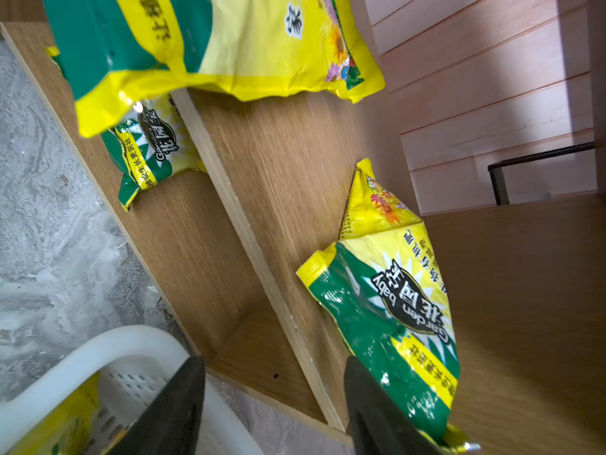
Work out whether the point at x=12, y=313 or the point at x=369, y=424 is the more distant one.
the point at x=12, y=313
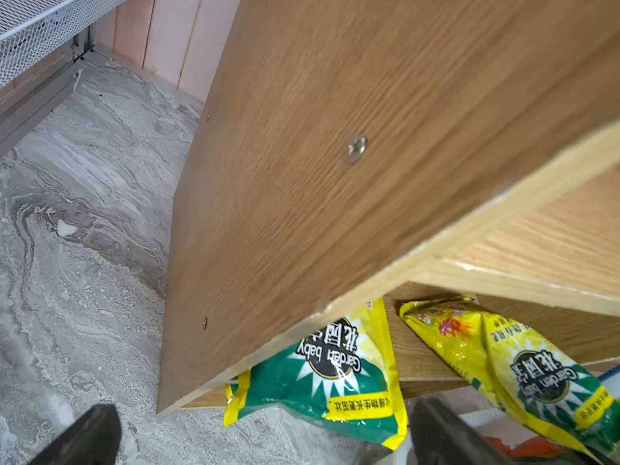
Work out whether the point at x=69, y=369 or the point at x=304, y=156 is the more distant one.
the point at x=69, y=369
